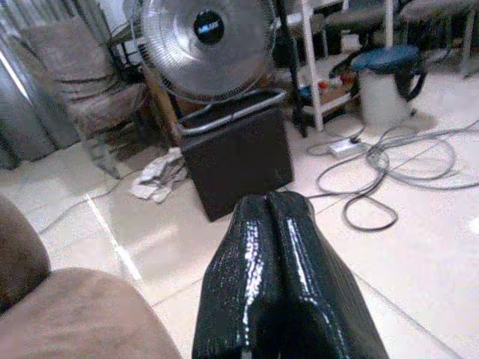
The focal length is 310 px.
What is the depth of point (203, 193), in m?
1.010
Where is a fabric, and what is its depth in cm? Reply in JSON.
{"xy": [84, 313], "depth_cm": 40.6}
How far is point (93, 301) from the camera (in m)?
0.426
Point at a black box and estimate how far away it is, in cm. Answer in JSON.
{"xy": [235, 161], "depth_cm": 101.3}
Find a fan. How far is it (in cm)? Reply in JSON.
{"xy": [206, 48], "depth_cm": 93.4}
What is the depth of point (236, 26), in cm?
94.1
